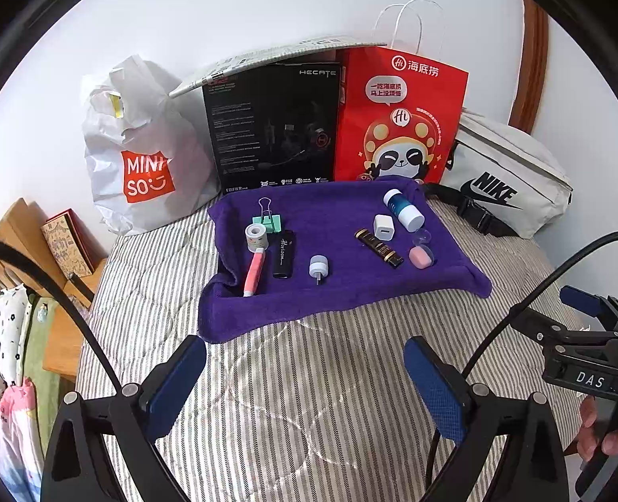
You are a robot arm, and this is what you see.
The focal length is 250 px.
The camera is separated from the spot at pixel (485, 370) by 21.9 centimeters.
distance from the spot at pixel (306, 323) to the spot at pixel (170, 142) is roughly 29.8 centimeters
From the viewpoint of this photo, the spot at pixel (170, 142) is 27.0 centimeters away.
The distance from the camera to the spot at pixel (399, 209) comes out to 37.1 centimeters.
